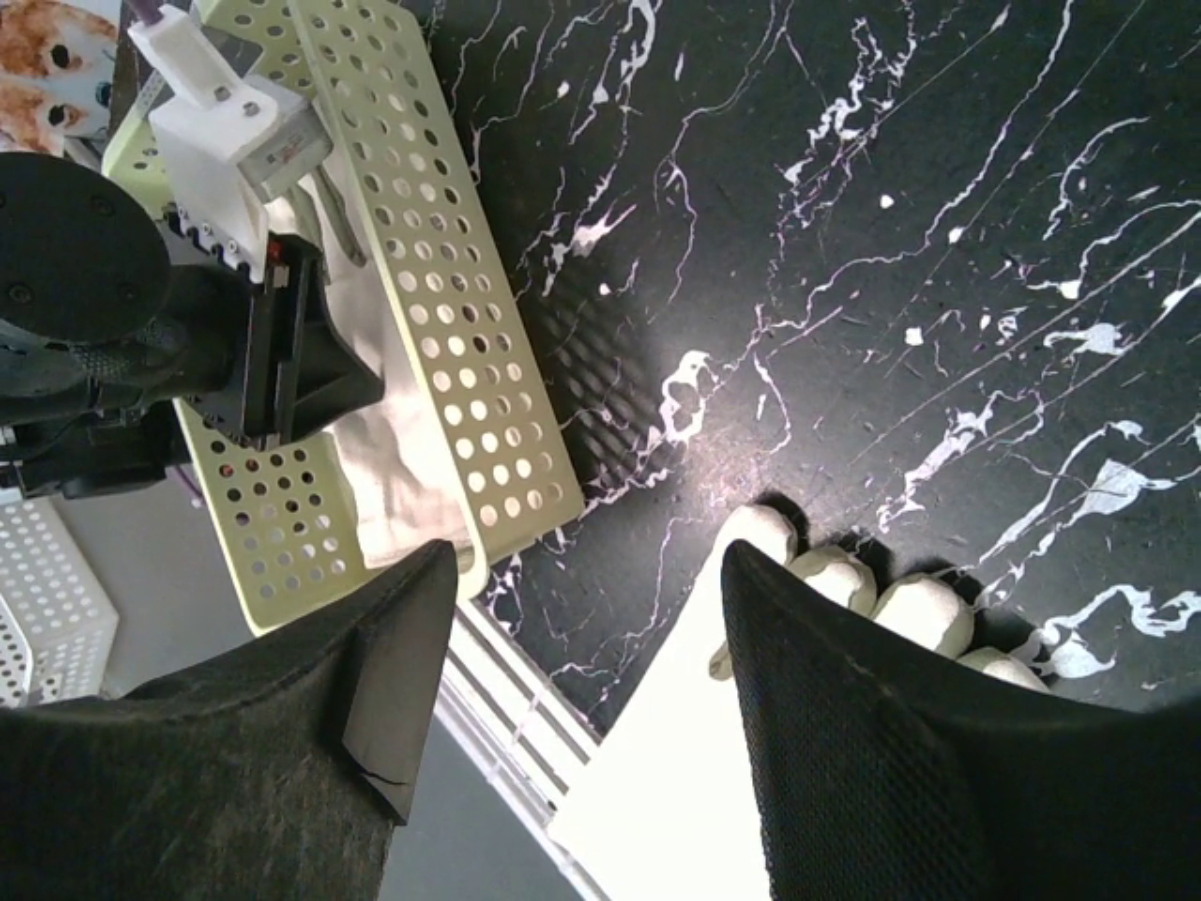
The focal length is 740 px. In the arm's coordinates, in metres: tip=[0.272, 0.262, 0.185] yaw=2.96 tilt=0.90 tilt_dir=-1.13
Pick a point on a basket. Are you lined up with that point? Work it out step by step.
Basket: at (282, 505)
Spot straight below the gripper: (852, 450)
Gap right in the picture ~ -0.324 m
Gap up in the picture ~ -0.062 m
Picture right, in the arm's axes = (cos(yaw), sin(yaw)) = (cos(2.96), sin(2.96)) = (-0.984, 0.181)
Picture up, in the arm's axes = (-sin(yaw), cos(yaw)) = (-0.181, -0.984)
Move = gap right * picture right + gap up * picture up = -0.324 * (-0.984, 0.181) + (-0.062) * (-0.181, -0.984) = (0.330, 0.002) m
New position = tip + move = (0.272, 0.262) + (0.330, 0.002) = (0.602, 0.264) m
Length of the move = sqrt(0.330**2 + 0.002**2) = 0.330 m
Lined up (within 0.02 m)? 0.330 >= 0.02, so no
